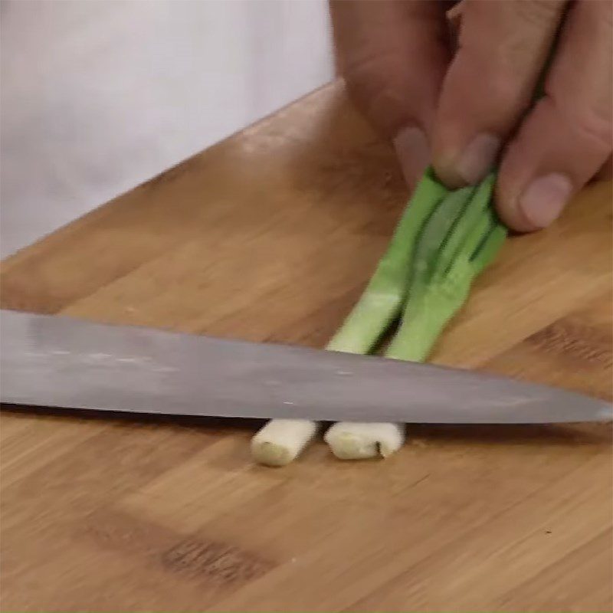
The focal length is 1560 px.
The camera is separated from the green onion @ 408,293 by 387mm.
A grasp on the green onion @ 408,293 requires a jaw opening of about 21mm.
Seen from the camera, the white root slice @ 365,440 lies at a depth of 351mm.
